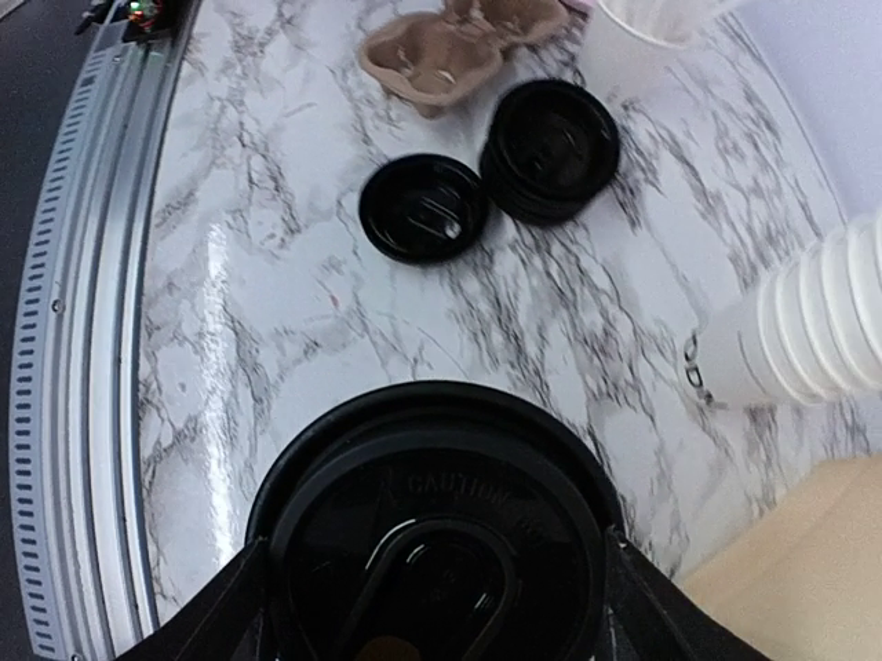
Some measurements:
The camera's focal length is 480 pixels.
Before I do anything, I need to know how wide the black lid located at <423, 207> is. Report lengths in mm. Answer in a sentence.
To grasp the black lid located at <423, 207>, the gripper must open about 87 millimetres.
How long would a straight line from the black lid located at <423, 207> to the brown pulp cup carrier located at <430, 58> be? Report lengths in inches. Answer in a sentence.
distance from the black lid located at <423, 207> to the brown pulp cup carrier located at <430, 58> is roughly 6.4 inches
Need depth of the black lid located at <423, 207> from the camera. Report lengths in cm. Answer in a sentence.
The black lid located at <423, 207> is at a depth of 33.3 centimetres.
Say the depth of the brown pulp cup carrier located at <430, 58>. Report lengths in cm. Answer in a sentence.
Measured from the camera, the brown pulp cup carrier located at <430, 58> is 38.0 centimetres away.
